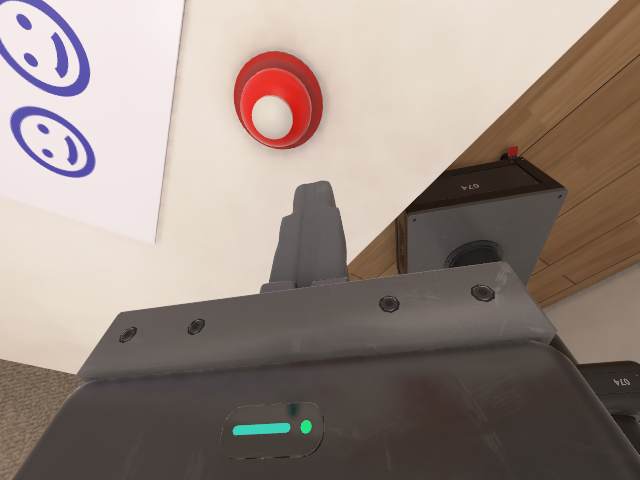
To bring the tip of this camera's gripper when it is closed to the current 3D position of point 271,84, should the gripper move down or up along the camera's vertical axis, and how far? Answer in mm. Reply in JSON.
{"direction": "up", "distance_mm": 94}

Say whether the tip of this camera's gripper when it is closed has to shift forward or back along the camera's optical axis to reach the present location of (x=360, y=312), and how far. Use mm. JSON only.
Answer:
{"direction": "back", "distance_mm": 90}

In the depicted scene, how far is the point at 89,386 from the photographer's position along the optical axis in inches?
2.47

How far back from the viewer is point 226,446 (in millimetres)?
46

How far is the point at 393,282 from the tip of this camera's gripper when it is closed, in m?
0.10

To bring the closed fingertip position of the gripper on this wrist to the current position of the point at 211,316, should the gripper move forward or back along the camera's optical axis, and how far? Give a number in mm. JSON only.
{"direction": "back", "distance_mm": 81}

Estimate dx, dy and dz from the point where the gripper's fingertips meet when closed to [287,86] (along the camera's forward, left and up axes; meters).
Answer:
(0.050, 0.023, 0.094)

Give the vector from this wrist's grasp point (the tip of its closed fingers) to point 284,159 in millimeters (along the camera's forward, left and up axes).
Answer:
(124, 35, 60)

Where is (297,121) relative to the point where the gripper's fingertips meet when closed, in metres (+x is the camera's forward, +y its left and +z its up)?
(0.062, 0.016, 0.072)

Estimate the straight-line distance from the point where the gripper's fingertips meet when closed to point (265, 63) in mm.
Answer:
140

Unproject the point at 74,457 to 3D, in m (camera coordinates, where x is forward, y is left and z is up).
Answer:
(0.051, 0.048, -0.042)

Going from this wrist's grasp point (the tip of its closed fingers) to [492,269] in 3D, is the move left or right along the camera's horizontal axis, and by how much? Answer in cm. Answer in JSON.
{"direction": "right", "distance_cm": 4.4}

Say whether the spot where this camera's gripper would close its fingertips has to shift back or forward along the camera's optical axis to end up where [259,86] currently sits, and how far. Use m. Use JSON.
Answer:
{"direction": "forward", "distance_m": 0.049}

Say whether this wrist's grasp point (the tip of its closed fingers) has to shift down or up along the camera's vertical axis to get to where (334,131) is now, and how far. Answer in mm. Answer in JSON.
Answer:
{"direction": "up", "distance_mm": 81}

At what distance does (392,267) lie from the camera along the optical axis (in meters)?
1.42

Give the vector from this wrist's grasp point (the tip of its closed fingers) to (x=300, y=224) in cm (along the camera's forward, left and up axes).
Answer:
(-3.6, 0.6, -1.8)

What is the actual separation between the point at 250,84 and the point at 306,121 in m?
0.05

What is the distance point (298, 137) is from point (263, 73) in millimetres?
54

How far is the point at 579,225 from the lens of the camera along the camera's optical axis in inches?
48.08

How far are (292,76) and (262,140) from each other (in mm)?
56
